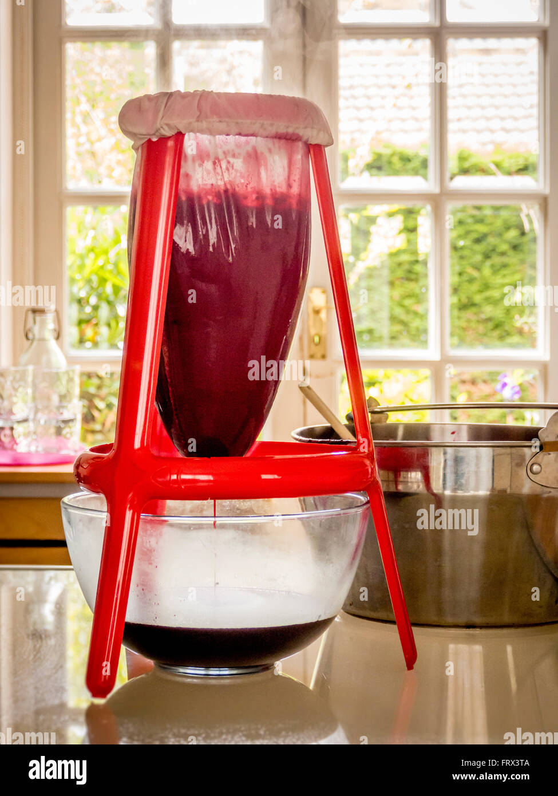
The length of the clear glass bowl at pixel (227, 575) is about 21 cm.
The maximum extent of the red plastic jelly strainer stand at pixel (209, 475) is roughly 41 cm.
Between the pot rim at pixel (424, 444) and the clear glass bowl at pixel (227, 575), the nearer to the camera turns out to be the clear glass bowl.
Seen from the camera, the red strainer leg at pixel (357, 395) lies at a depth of 99 cm.
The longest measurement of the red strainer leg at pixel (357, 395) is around 43 cm.
